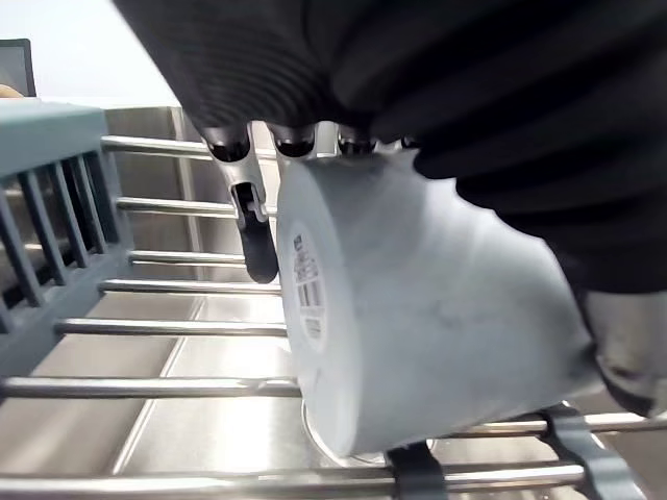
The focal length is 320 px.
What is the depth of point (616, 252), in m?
0.05
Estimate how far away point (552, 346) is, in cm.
8.4
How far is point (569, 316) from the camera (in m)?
0.08
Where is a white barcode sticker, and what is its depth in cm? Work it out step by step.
Location: (309, 280)
Endpoints: (300, 227), (318, 350)
Size in the image = √((318 - 300)² + (350 - 227)²) = 124 px
Real size ≈ 4.0 cm
Depth = focal length · real size / size in the image = 320 · 4.0 / 124 = 10.3 cm
